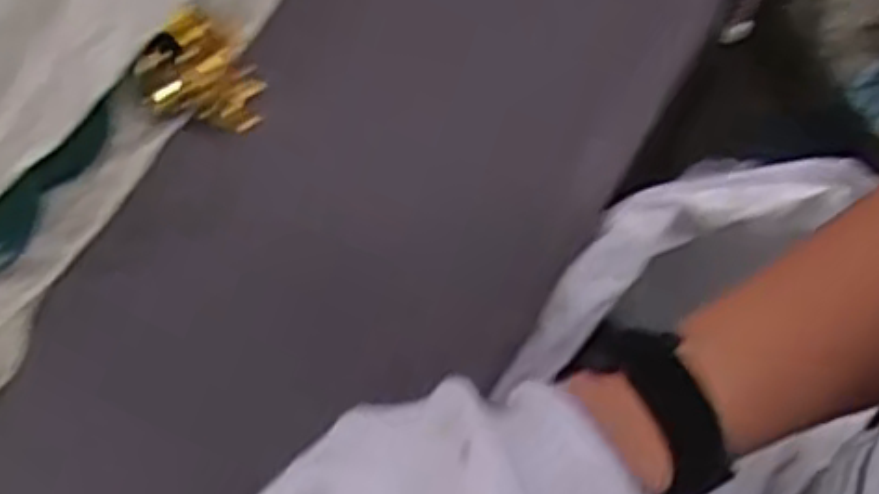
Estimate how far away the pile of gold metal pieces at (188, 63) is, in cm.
53.9
